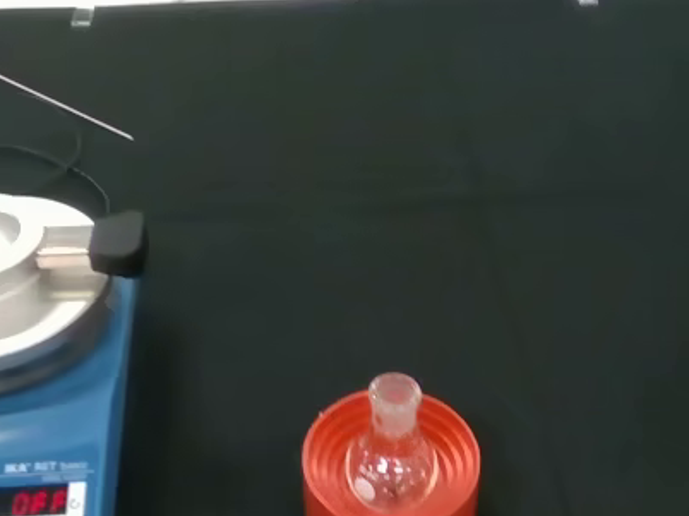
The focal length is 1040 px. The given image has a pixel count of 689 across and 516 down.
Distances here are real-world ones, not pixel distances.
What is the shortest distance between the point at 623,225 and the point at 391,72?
0.270m

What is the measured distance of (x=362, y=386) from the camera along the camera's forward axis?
658mm

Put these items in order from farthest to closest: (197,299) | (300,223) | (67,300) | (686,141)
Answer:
(686,141)
(300,223)
(197,299)
(67,300)

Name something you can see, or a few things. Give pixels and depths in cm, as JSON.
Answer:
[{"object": "round-bottom flask", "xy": [389, 448], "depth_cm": 54.0}]

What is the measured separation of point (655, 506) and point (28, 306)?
36.4 cm

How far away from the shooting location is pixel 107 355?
0.597 meters

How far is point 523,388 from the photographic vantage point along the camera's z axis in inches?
25.88

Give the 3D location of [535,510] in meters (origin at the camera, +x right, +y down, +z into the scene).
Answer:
(0.106, 0.140, 0.590)

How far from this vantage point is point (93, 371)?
1.925ft

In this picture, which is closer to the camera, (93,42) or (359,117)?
(359,117)

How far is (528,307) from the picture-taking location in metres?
0.713

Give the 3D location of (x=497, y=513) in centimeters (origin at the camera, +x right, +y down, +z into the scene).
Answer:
(8.5, 14.2, 58.9)

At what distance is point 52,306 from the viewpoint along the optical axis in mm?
582

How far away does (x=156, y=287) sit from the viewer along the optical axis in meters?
0.725

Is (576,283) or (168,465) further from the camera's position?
(576,283)

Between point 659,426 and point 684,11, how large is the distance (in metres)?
0.538

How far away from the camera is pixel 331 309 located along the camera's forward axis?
710mm

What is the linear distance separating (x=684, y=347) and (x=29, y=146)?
52.5 centimetres
